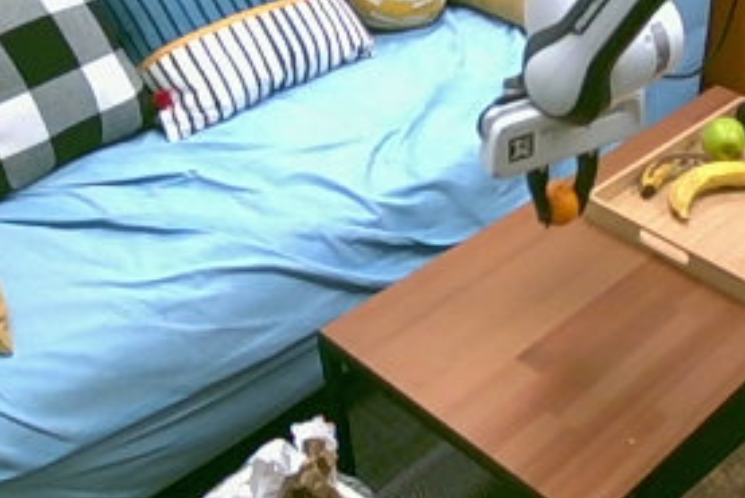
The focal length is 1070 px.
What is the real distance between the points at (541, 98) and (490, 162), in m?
0.166
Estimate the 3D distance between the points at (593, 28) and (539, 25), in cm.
14.7
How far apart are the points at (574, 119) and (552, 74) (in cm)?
5.0
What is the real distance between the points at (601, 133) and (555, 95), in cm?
22.7
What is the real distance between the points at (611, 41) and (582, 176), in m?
0.319
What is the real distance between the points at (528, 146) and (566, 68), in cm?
20.4
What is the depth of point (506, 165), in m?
1.173
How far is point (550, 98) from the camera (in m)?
1.007
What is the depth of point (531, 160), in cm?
118.7
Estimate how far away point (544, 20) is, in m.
1.085
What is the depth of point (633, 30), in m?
0.936
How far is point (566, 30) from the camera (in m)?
0.977
